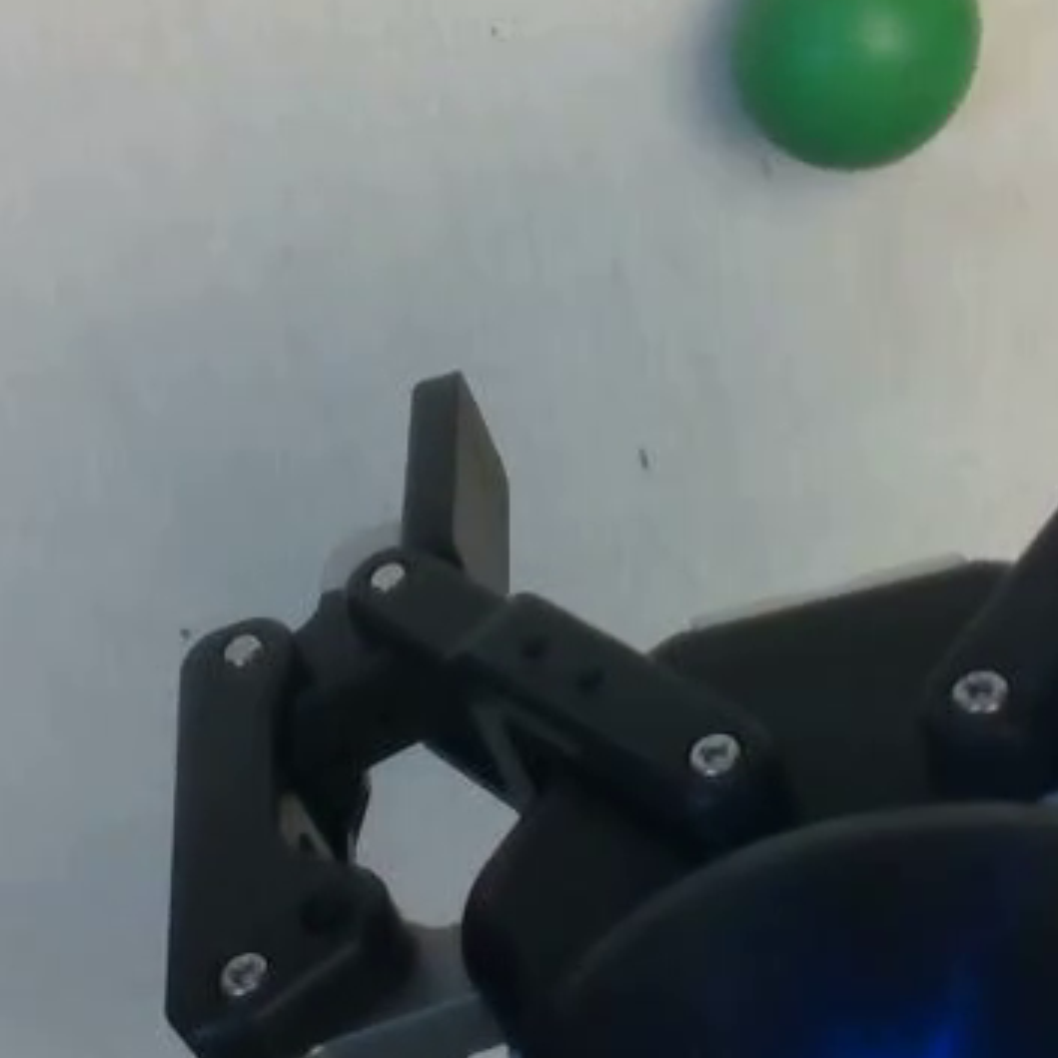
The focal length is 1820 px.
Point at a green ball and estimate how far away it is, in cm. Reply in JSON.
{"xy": [858, 28], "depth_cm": 30.3}
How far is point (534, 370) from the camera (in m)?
0.38
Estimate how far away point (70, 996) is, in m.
0.48
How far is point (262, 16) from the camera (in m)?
0.34
